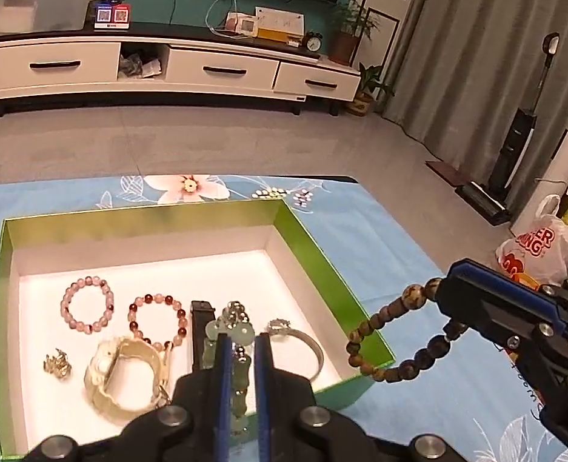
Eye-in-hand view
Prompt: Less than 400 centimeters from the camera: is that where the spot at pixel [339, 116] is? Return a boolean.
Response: True

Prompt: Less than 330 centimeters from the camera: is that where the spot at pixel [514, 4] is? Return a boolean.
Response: True

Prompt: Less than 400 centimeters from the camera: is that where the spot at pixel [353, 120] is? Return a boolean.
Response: True

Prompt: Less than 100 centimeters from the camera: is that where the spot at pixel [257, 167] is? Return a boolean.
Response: False

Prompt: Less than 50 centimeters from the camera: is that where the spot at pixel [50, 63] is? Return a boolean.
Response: False

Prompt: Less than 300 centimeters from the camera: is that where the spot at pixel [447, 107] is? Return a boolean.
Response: True

